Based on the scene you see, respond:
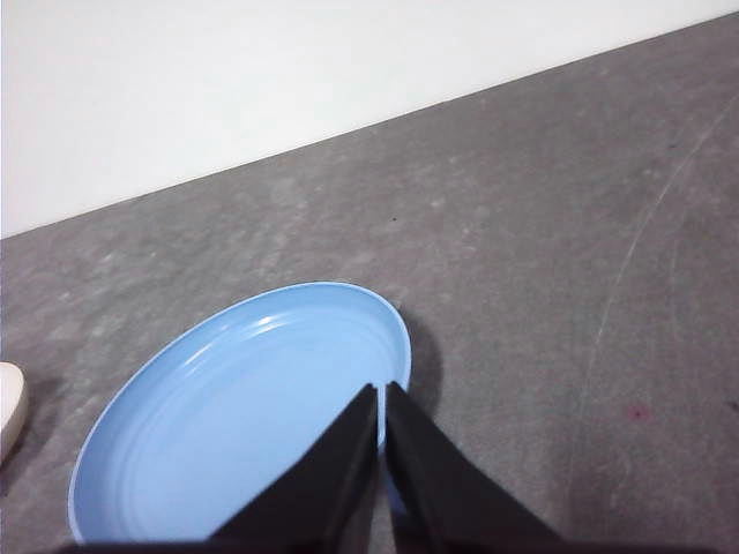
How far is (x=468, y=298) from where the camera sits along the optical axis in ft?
1.101

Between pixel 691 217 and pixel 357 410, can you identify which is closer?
pixel 357 410

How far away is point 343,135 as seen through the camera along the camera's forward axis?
28.12 inches

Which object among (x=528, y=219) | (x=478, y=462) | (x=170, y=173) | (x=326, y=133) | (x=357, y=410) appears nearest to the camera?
(x=357, y=410)

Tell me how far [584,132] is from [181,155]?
1.802 ft

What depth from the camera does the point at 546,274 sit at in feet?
1.083

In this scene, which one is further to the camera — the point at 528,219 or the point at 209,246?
the point at 209,246

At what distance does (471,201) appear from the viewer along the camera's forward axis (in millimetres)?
441

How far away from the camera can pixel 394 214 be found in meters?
0.470

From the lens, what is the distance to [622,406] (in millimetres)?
235

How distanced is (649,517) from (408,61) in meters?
0.590

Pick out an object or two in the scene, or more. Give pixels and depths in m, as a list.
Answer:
- blue plate (243, 414): 0.310 m
- white plate (8, 410): 0.368 m

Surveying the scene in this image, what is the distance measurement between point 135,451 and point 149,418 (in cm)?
2.5

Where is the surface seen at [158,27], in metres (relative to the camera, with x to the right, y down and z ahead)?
(-0.273, -0.309, 0.650)

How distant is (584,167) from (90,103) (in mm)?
649

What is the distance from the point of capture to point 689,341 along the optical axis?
0.828ft

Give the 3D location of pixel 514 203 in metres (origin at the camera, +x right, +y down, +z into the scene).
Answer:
(0.108, -0.057, 0.415)

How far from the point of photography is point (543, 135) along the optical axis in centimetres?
49.9
